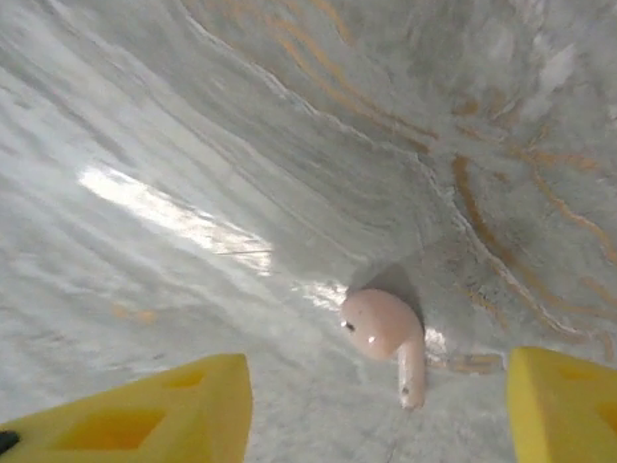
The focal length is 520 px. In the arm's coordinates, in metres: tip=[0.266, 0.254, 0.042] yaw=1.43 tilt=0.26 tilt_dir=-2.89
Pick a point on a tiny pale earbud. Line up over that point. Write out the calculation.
Tiny pale earbud: at (381, 325)
Where the gripper would land: (388, 320)
Offset right in the image ≈ -0.001 m
Offset up in the image ≈ -0.001 m
Image right, in the arm's axes = (cos(yaw), sin(yaw)) = (cos(1.43), sin(1.43)) = (0.140, 0.990)
Image up, in the arm's axes = (-sin(yaw), cos(yaw)) = (-0.990, 0.140)
Move = offset right × image right + offset up × image up = -0.001 × (0.140, 0.990) + (-0.001) × (-0.990, 0.140) = (0.001, -0.001) m
Goal = tip + move = (0.266, 0.254) + (0.001, -0.001) = (0.267, 0.253) m
Length of the move = √(0.001² + (-0.001)²) = 0.001 m
Already lined up (within 0.02 m)? 0.001 < 0.02, so yes
